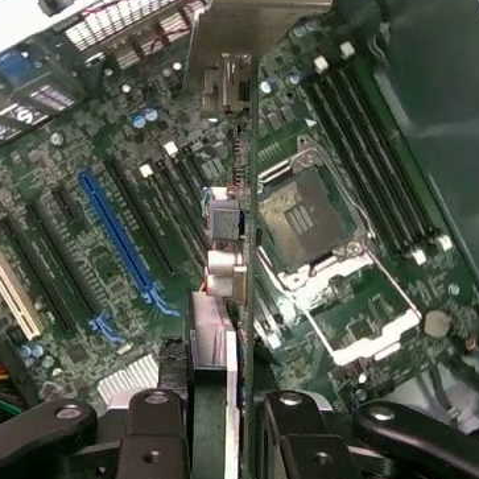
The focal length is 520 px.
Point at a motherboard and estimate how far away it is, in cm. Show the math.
Pixel: (79, 231)
Edge pixels: (9, 342), (409, 157)
Span in pixels = sqrt((409 - 9)^2 + (342 - 157)^2) = 441 px
Physical span: about 30.8 cm
Distance = focal length * physical span / span in pixels = 520 * 30.8 / 441 = 36.3 cm
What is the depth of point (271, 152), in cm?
36.0
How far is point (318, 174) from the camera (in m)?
0.36
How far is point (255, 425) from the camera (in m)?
0.11
